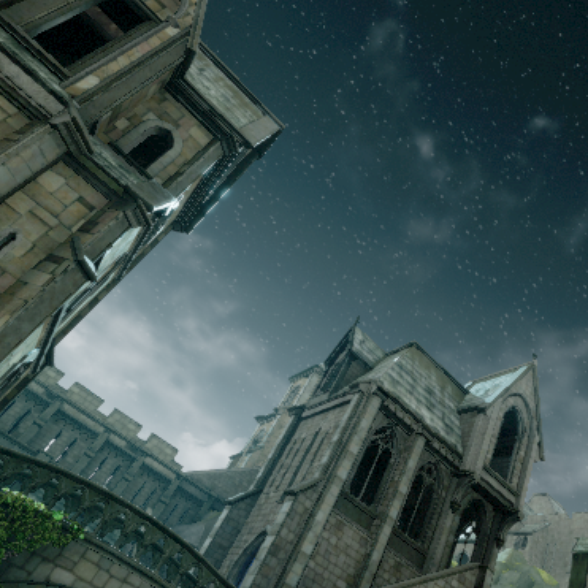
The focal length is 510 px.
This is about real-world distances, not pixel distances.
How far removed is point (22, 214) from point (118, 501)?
7.91 metres

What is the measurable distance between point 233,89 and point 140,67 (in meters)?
7.05

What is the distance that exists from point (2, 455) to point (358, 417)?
13714 mm

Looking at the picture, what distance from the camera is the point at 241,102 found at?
72.4ft

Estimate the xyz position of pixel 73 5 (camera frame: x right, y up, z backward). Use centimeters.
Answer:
(-580, 771, -1644)

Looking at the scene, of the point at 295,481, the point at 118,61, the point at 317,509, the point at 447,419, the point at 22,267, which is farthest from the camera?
the point at 447,419

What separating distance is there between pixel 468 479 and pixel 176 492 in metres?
21.4

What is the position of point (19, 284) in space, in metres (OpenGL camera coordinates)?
(-5.90, 0.05, -12.47)

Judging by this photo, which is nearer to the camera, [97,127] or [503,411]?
[97,127]

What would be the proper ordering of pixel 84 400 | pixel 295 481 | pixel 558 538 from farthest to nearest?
pixel 558 538 → pixel 84 400 → pixel 295 481

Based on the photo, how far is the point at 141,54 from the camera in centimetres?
1620

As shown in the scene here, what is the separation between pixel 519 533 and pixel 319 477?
46.1 meters

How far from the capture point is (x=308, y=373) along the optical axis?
52.0m

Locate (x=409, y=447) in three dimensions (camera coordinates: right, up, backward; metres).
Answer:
(5.77, -7.66, -23.64)

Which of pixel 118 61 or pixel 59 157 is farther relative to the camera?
pixel 118 61

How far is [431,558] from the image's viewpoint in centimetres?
2193

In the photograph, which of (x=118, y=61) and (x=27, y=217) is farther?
(x=118, y=61)

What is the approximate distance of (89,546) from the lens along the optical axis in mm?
13748

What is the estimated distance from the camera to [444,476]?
24.6 m

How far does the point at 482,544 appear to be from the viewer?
24.1 m

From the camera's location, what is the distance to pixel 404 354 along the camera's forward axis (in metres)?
28.6

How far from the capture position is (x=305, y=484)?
806 inches

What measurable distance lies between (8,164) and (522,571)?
160 feet
